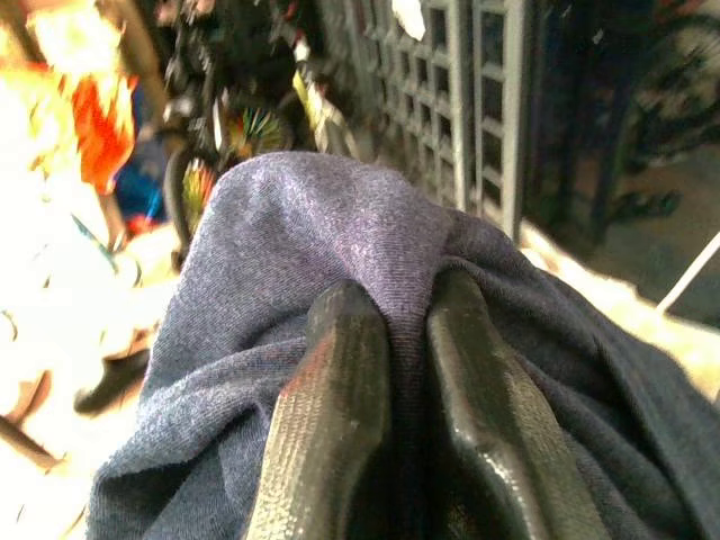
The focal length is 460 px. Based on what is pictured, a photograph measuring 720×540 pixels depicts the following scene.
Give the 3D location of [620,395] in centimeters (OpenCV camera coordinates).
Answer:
(5.9, 3.0, 10.3)

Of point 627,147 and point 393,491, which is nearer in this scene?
point 393,491

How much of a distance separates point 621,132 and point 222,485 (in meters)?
1.046

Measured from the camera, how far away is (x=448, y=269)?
0.088 m

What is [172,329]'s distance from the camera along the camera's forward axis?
11.5 cm

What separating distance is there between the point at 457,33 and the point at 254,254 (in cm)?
100.6

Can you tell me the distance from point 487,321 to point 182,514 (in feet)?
0.247

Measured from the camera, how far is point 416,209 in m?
0.087

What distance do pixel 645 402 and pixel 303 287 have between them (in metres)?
0.078

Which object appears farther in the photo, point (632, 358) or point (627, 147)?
point (627, 147)

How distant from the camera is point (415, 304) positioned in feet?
0.241

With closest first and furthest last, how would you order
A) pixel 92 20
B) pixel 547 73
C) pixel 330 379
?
pixel 330 379 → pixel 547 73 → pixel 92 20

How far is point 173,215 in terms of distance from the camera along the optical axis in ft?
3.428

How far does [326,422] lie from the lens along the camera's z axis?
5.7 cm

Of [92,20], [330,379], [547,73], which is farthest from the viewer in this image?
[92,20]

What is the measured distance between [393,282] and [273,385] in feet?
0.102

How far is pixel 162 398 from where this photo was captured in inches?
4.04

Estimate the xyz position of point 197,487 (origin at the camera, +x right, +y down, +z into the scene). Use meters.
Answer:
(-0.034, 0.047, 0.095)

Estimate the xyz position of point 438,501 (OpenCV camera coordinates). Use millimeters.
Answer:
(11, 34, 64)

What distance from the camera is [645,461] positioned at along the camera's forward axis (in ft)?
0.305

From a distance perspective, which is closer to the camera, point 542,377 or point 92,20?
point 542,377

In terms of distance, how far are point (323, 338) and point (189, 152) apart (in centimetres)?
115.5

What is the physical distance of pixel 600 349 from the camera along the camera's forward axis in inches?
4.17
